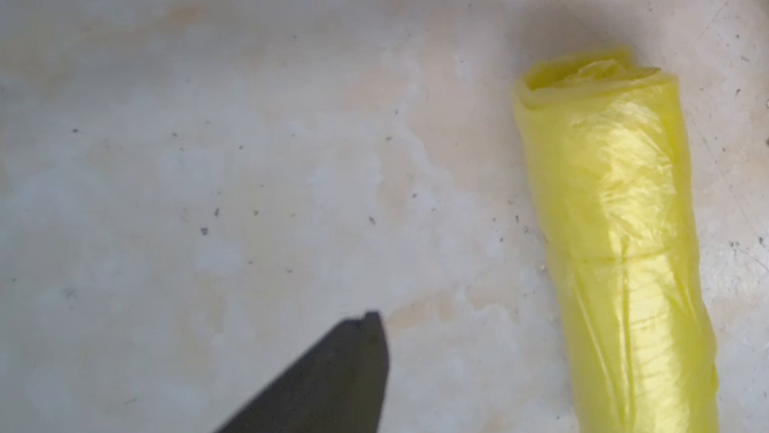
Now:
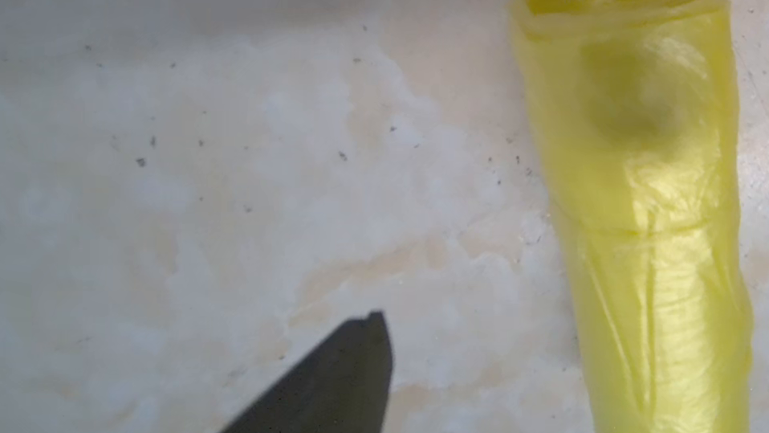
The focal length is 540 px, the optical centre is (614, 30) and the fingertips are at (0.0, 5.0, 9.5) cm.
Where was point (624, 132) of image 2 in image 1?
[599, 176]
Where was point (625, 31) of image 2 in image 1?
[598, 99]
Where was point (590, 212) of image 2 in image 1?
[576, 245]
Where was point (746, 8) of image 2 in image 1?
[697, 86]
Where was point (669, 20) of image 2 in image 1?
[630, 89]
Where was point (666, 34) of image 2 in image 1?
[628, 99]
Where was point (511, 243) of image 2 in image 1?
[511, 295]
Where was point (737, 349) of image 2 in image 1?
[702, 366]
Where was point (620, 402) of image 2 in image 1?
[605, 419]
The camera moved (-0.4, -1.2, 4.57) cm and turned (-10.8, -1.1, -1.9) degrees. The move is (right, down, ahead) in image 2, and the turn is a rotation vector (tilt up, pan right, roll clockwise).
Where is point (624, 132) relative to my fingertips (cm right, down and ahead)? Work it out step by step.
In image 1: (599, 176)
Lens distortion: small, but non-square pixels can throw off triangulation
Depth ≈ 12.4 cm
Right of the camera = (x − centre x) × depth / focal length = (624 − 614) × 12.4 / 540 = 0.2 cm
Down from the camera = (y − centre y) × depth / focal length = (132 − 30) × 12.4 / 540 = 2.3 cm
From the fingertips = (right, down, depth) − fingertips = (0.2, 2.3, 12.4) − (0.0, 5.0, 9.5) = (0.2, -2.7, 2.9) cm
Is that point where the fingertips would close? no
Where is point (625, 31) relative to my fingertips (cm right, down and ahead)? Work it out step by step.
In image 1: (598, 99)
Lens distortion: small, but non-square pixels can throw off triangulation
Depth ≈ 12.2 cm
Right of the camera = (x − centre x) × depth / focal length = (625 − 614) × 12.2 / 540 = 0.2 cm
Down from the camera = (y − centre y) × depth / focal length = (31 − 30) × 12.2 / 540 = 0.0 cm
From the fingertips = (right, down, depth) − fingertips = (0.2, 0.0, 12.2) − (0.0, 5.0, 9.5) = (0.2, -5.0, 2.7) cm
Is that point where the fingertips would close? no
